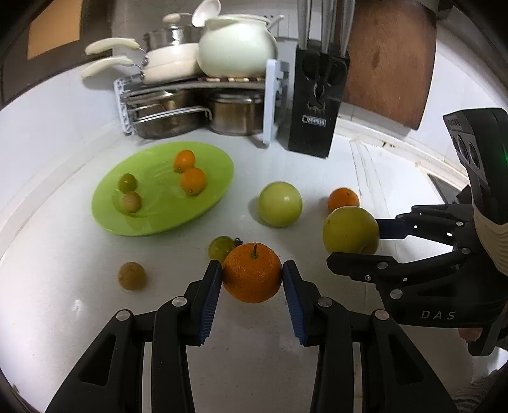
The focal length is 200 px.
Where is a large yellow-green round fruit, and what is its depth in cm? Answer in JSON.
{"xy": [350, 230], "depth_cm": 13.4}
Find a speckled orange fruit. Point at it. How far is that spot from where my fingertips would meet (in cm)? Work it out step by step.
Where the fingertips would meet: at (251, 266), depth ≈ 13.1 cm
Speckled orange fruit: at (251, 268), depth ≈ 10.9 cm
Ahead = object depth - fingertip depth = 10.9 - 13.1 = -2.2 cm
Right of the fingertips ≈ 0.0 cm
Down from the fingertips ≈ -0.4 cm
Distance = sqrt(ahead^2 + right^2 + down^2) = sqrt((-2.2)^2 + 0.0^2 + (-0.4)^2) = 2.2 cm
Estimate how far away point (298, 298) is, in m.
0.08
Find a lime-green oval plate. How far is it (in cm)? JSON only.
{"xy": [166, 208], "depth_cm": 22.9}
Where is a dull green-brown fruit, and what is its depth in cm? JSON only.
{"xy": [131, 277], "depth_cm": 14.4}
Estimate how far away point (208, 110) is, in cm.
37.1
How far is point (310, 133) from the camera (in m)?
0.32
